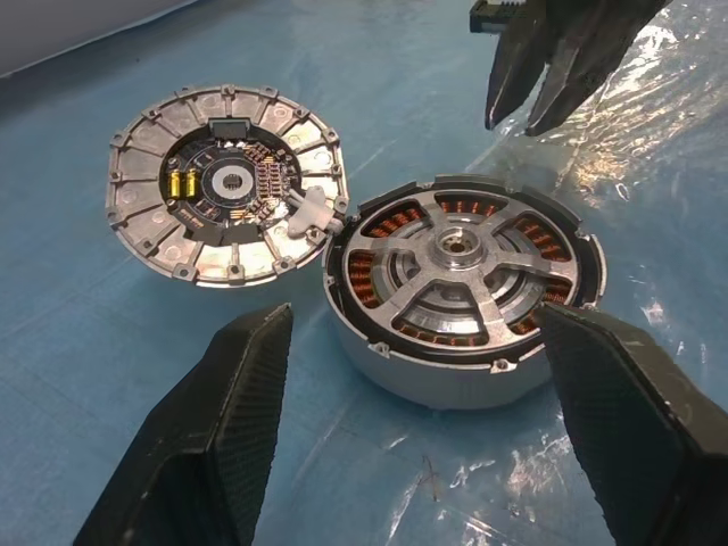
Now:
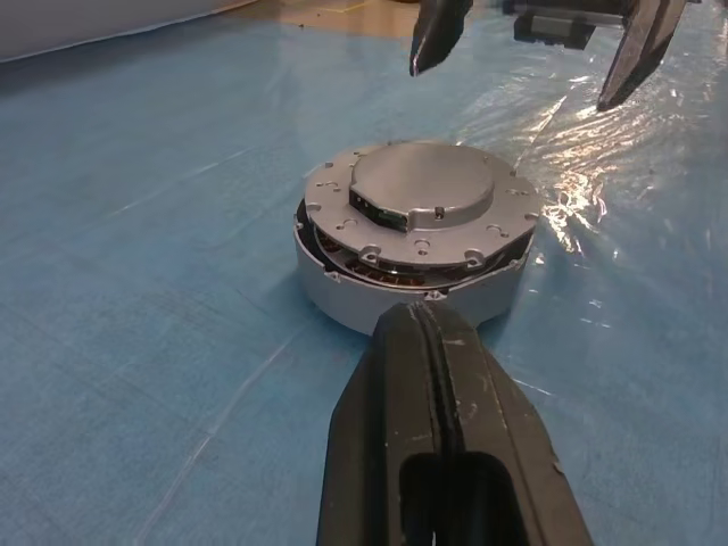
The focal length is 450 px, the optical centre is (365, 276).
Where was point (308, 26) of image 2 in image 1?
out of view
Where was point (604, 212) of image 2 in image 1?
[681, 209]
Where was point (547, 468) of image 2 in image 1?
on the gripper
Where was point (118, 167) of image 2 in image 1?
hidden
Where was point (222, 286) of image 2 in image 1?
hidden
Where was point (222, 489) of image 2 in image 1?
out of view
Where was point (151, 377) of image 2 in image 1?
hidden
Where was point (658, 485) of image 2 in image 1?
out of view
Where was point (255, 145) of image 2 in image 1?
hidden
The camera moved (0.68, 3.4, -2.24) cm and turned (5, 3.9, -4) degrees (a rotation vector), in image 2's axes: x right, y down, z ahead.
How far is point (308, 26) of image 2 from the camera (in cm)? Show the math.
Match in image 1: out of view, so can't triangulate
Estimated depth ≈ 63.1 cm
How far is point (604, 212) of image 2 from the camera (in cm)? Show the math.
Match in image 1: (681, 209)
Lens distortion: small
Corrected for the turn = (681, 209) rotated by (-5, -3.9, 4) degrees = (638, 271)
Shift in y = 271 - 212 = 59 px
Pixels from centre = 271 - 276 = -5 px
Depth = (focal length · move down - pixels from centre · move ahead) / shift = (450 · 3.4 - (-5) · (-2.24)) / 59 = (1530 - 11.2) / 59 = 1518.8 / 59 = 25.7 cm
